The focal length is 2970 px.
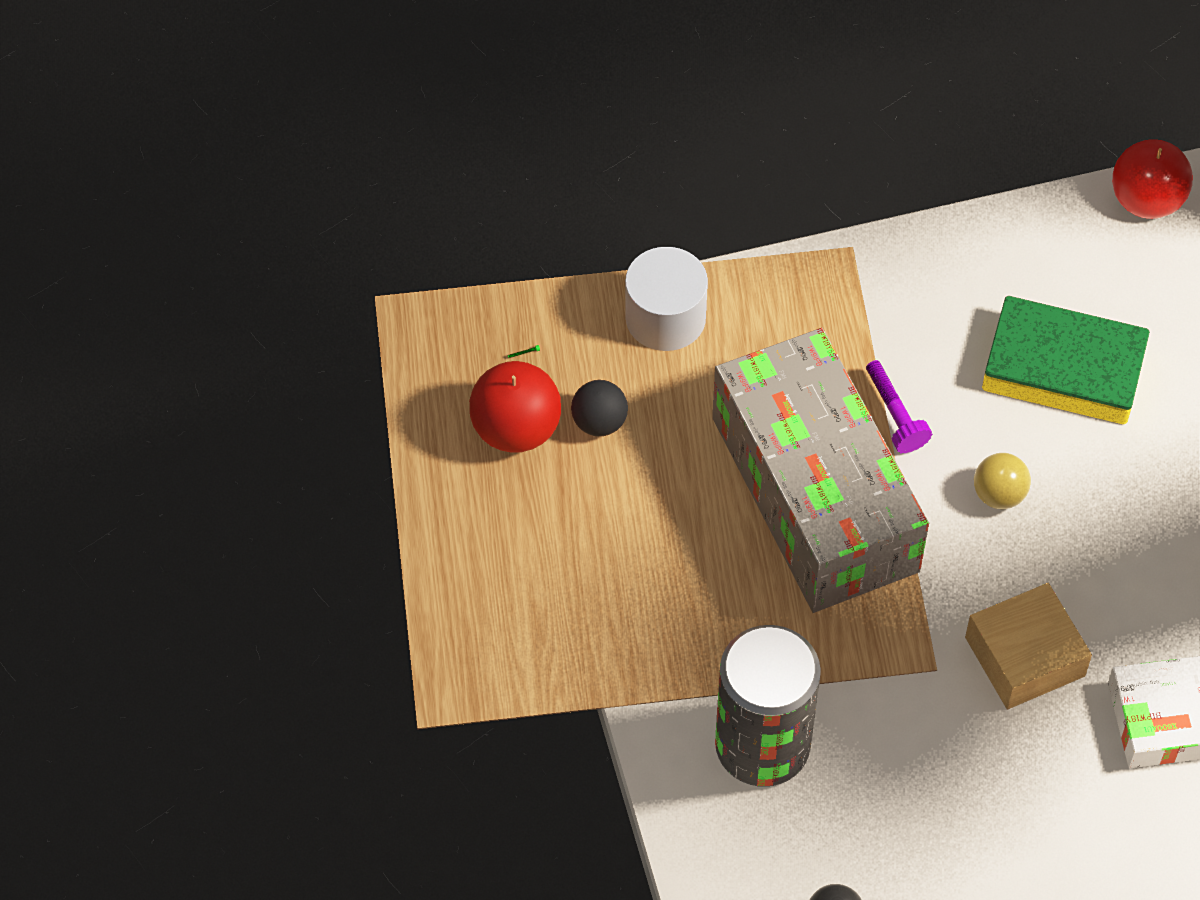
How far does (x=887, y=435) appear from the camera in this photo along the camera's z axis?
7.135 feet

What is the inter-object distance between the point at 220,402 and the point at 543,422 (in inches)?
47.55

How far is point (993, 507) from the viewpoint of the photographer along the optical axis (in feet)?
6.99

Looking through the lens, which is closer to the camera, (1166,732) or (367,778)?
(1166,732)

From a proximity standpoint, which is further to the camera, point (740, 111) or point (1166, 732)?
point (740, 111)

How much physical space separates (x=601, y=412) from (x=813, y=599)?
0.681 feet

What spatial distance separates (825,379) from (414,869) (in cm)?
106.0

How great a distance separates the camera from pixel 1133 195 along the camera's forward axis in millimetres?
2239

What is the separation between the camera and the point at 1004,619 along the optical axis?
81.13 inches

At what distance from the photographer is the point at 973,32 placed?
3532mm

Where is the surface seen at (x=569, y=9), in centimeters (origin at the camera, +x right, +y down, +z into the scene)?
(-3.7, -52.8, 355.3)

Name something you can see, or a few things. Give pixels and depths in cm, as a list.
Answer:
- box (819, 470): 207.5 cm
- cylinder (666, 298): 217.7 cm

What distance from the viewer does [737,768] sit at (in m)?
2.02

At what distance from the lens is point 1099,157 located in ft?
11.28

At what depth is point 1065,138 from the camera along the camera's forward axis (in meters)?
3.45

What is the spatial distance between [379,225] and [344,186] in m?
0.07

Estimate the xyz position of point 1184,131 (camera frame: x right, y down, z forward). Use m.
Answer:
(0.681, -0.371, 3.457)

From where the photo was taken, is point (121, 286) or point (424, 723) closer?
point (424, 723)
